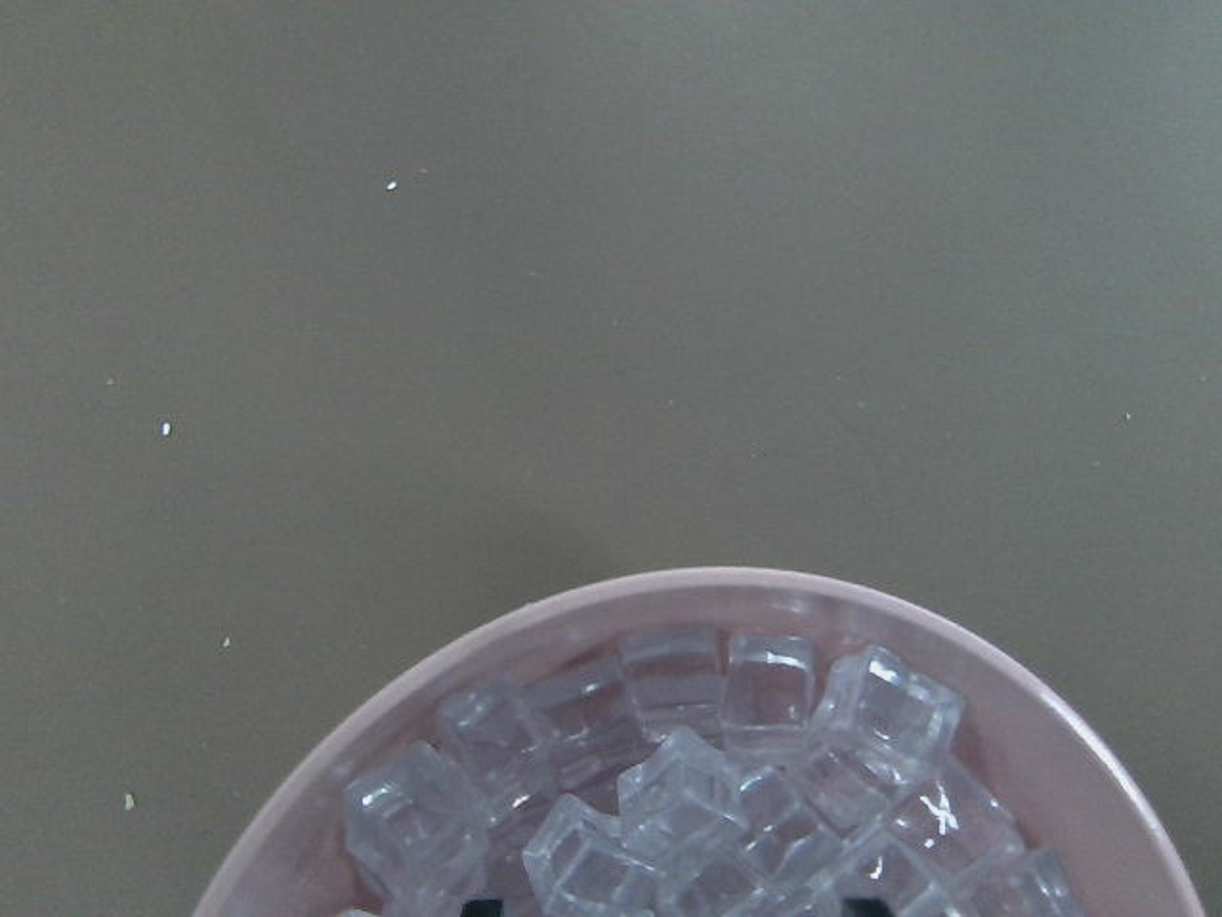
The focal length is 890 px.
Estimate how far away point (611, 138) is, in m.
0.272
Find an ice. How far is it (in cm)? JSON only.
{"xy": [673, 667], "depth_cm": 20.8}
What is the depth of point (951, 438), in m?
0.277
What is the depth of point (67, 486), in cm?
23.7
